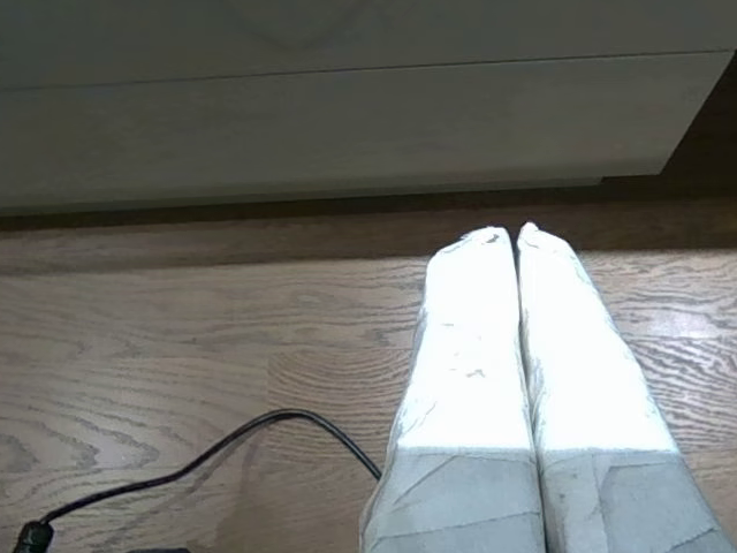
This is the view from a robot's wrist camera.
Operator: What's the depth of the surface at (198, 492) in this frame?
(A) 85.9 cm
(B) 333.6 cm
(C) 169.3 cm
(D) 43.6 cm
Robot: (A) 85.9 cm
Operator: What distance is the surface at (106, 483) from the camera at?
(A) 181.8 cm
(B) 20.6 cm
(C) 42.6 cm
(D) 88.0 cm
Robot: (D) 88.0 cm
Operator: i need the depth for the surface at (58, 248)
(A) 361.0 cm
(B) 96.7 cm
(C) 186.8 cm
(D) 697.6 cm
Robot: (B) 96.7 cm
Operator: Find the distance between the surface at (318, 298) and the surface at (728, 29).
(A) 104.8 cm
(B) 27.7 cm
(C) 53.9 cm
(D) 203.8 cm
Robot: (C) 53.9 cm
